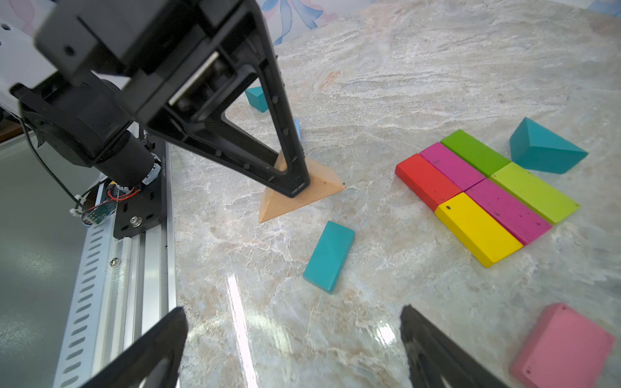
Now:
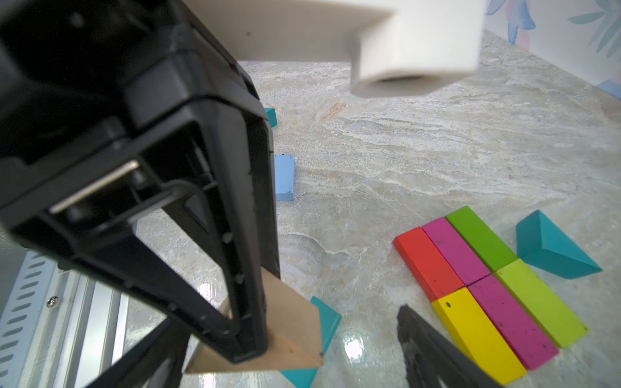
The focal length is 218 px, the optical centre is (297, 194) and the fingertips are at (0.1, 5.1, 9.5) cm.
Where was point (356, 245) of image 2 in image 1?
[363, 181]
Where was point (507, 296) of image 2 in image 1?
[502, 192]
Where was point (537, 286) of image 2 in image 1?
[530, 181]
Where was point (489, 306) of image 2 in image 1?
[485, 202]
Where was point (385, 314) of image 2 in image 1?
[393, 228]
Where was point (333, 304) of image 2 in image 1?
[347, 227]
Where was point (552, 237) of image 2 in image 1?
[540, 135]
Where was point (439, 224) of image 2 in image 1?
[434, 148]
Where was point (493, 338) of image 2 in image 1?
[490, 226]
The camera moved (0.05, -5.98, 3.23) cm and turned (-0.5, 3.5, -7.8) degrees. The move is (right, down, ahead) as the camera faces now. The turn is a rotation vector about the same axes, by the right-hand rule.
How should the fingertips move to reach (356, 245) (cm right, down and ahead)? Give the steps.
In image 1: (363, 181)
Lens distortion: small, but non-square pixels can throw off triangulation
Depth by eye ≈ 23.7 cm
Right of the camera ≈ 6.5 cm
Down from the camera ≈ 5.3 cm
From the fingertips = (right, down, depth) − fingertips = (6.5, 5.3, 23.7) − (0.1, 5.1, 9.5) = (6.4, 0.2, 14.2) cm
Between the fingers? no
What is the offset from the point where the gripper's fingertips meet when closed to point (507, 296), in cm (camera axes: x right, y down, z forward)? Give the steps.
In image 1: (502, 192)
Lens distortion: small, but non-square pixels can throw off triangulation
Depth by eye ≈ 18.9 cm
Right of the camera ≈ 18.4 cm
Down from the camera ≈ 8.3 cm
From the fingertips = (right, down, depth) − fingertips = (18.4, 8.3, 18.9) − (0.1, 5.1, 9.5) = (18.3, 3.2, 9.4) cm
Between the fingers? no
